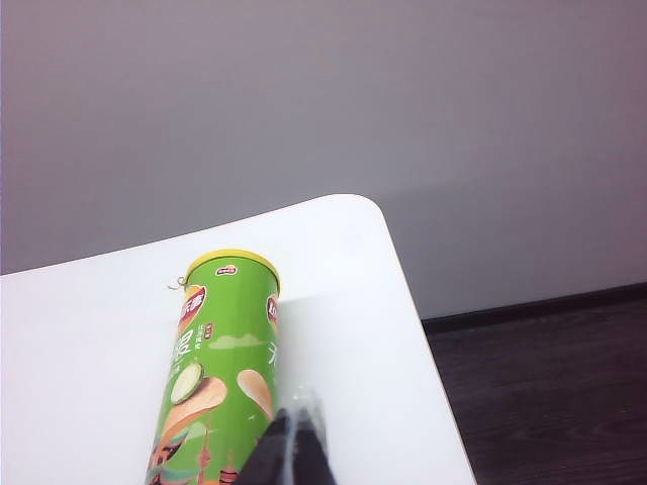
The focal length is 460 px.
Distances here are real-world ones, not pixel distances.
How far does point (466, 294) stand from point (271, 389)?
2.797 ft

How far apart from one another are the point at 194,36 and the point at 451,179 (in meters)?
0.491

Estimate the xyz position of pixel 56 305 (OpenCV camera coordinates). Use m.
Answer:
(-0.251, 0.059, 0.424)

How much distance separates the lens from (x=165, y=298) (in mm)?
405

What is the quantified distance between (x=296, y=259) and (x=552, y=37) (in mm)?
568

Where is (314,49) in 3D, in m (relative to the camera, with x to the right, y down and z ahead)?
(-0.021, -0.285, 0.684)

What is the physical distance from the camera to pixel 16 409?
1.113 ft

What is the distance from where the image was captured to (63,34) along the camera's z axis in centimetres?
64.4

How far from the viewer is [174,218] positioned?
85.5cm

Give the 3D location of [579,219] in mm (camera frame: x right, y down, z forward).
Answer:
(505, -43, 932)

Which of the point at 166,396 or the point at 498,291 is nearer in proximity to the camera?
the point at 166,396

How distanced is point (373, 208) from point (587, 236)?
71.4cm

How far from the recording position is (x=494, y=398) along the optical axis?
0.999 metres

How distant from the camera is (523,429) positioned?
94.0 cm

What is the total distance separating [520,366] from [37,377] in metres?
0.962

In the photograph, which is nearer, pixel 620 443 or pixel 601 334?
pixel 620 443

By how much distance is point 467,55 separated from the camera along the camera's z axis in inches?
27.82

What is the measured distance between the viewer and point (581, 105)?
77.5cm

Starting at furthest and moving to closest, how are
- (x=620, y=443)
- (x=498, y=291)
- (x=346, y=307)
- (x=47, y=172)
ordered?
(x=498, y=291) > (x=620, y=443) > (x=47, y=172) > (x=346, y=307)

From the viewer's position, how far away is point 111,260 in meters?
0.461

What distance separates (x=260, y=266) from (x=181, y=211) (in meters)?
0.563

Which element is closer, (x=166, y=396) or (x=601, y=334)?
(x=166, y=396)

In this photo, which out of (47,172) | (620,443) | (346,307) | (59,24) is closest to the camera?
(346,307)
